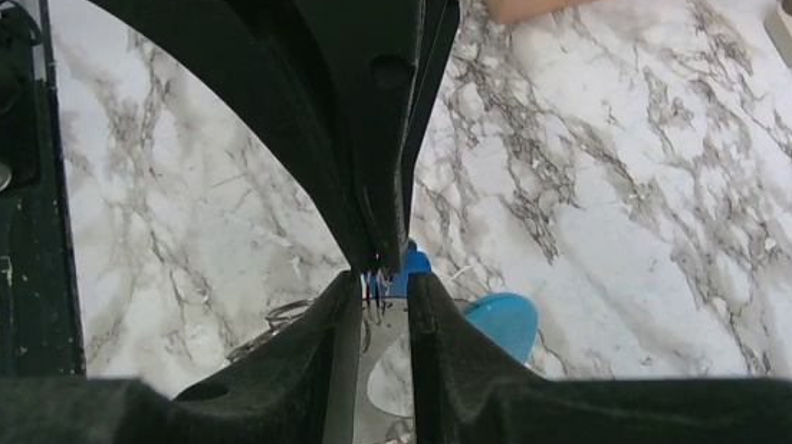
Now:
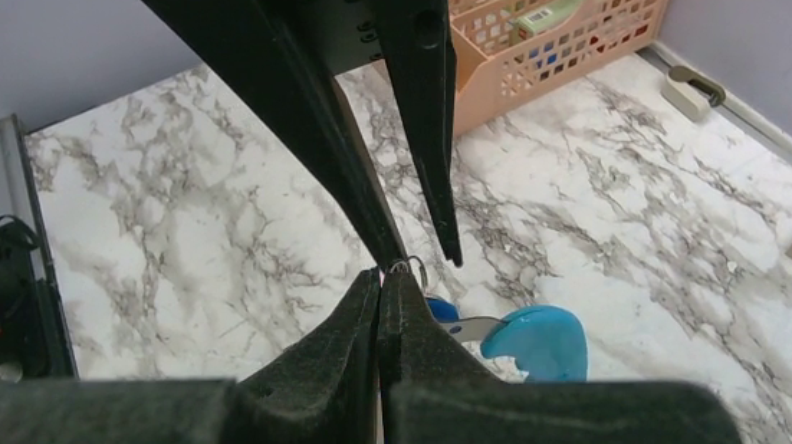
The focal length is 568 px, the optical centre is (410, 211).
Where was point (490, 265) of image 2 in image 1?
[512, 177]
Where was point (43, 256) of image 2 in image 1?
[46, 54]
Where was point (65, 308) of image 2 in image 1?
[61, 117]
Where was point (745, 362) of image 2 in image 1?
[745, 347]
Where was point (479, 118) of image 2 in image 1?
[545, 5]
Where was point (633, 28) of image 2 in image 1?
out of view
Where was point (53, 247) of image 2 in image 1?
[57, 47]
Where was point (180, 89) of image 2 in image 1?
out of view
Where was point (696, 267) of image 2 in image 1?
[731, 236]
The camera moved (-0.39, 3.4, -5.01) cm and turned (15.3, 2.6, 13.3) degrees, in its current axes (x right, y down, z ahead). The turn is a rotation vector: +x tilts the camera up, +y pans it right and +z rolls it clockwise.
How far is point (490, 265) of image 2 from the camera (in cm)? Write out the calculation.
Match in image 1: (512, 177)
Lens distortion: small
Corrected for the turn = (512, 177) rotated by (-15.3, -2.6, -13.3) degrees = (494, 309)
Parallax in y = 309 - 265 = 44 px
Pixels from centre = 309 - 211 = 98 px
Depth = (focal length · move down - pixels from centre · move ahead) / parallax = (568 · 3.4 - 98 · (-5.01)) / 44 = (1931.2 - (-490.98)) / 44 = 2422.18 / 44 = 55.0 cm
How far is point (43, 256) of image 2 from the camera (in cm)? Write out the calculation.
Match in image 1: (46, 54)
Lens distortion: small
Corrected for the turn = (46, 54) rotated by (-15.3, -2.6, -13.3) degrees = (6, 297)
Parallax in y = 297 - 256 = 41 px
Pixels from centre = 297 - 211 = 86 px
Depth = (focal length · move down - pixels from centre · move ahead) / parallax = (568 · 3.4 - 86 · (-5.01)) / 41 = (1931.2 - (-430.86)) / 41 = 2362.06 / 41 = 57.6 cm
